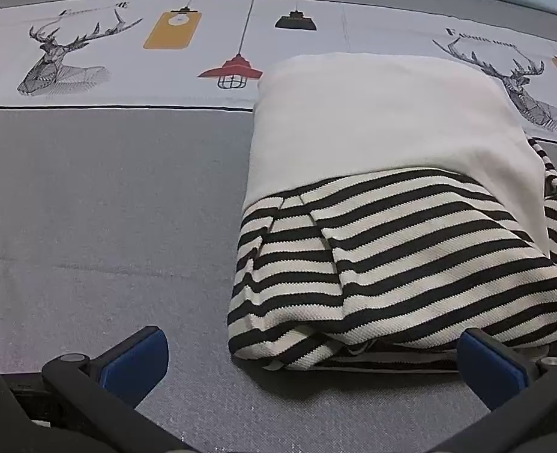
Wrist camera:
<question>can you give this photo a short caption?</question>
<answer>folded striped garment between gripper fingers</answer>
<question>Between point (298, 356) and point (514, 4), which is at greater depth?</question>
<answer>I think point (514, 4).</answer>
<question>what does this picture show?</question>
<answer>it shows a folded garment with a plain white part and black stripes lying on a grey cloth surface, with a gripper's fingers in the foreground.</answer>
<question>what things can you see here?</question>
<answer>a folded striped garment, a grey cloth surface, a printed strip with deer and lamps, and two gripper fingers with blue pads.</answer>
<question>Checking: how far is the folded white-and-black-striped knit garment @ (406, 212) from my camera right now?</question>
<answer>Its depth is about 260 mm.</answer>
<question>For point (413, 419) and point (398, 61), whose distance to the camera is larger?</question>
<answer>I'd go with point (398, 61).</answer>
<question>Distance from camera: which is greater, point (411, 366) or point (62, 156)?</question>
<answer>I think point (62, 156).</answer>
